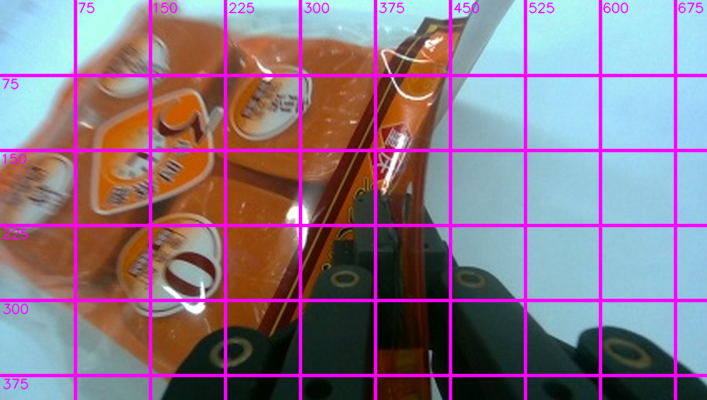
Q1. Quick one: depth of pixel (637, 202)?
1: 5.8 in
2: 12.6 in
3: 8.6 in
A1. 1

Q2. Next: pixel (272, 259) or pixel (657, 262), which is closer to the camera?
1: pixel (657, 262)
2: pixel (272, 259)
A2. 2

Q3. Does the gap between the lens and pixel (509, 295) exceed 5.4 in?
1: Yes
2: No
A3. 2

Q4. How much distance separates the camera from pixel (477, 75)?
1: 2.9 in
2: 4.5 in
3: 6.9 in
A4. 3

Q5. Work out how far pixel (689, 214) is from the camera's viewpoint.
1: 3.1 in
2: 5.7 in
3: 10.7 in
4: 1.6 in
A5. 2

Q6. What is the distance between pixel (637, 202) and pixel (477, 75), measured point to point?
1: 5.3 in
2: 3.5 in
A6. 2

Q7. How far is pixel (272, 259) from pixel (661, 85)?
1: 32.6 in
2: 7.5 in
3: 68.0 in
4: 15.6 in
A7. 2

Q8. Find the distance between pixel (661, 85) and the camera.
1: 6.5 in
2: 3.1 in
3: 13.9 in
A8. 1

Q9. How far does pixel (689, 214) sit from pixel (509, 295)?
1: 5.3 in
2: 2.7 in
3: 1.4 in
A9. 1

